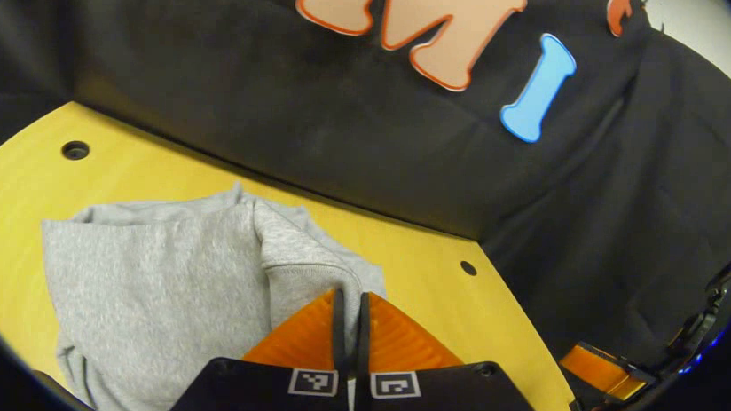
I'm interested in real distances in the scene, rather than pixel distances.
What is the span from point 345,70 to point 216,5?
22.2 centimetres

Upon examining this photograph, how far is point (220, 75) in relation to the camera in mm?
328

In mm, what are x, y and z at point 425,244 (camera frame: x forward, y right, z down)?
(618, 133, 100)

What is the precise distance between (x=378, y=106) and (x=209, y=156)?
1.025 feet

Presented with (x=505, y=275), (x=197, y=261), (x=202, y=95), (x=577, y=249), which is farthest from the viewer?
(x=505, y=275)

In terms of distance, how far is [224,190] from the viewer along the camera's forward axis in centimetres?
42.3

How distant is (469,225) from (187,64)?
0.71 metres

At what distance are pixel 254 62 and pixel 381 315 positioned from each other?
15.23 inches

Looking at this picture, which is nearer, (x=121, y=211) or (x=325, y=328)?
(x=325, y=328)

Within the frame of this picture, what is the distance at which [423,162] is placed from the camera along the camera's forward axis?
0.52m

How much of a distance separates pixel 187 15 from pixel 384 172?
44.7cm

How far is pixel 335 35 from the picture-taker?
1.068 ft

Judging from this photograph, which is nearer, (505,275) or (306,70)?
(306,70)

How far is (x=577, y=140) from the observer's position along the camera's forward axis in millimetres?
601

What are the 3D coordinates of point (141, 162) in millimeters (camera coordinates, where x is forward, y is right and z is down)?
(350, -361, -65)

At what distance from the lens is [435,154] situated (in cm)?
51.6

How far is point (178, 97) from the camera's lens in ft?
1.09

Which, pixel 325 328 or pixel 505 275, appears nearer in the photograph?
pixel 325 328

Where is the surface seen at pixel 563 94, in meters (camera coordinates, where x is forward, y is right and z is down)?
(0.490, 0.464, -0.272)

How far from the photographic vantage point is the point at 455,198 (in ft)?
2.00

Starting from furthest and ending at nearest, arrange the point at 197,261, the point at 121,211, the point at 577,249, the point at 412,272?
the point at 577,249
the point at 412,272
the point at 121,211
the point at 197,261

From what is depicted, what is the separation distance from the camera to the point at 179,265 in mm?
189

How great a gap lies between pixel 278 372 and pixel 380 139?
1.456 ft
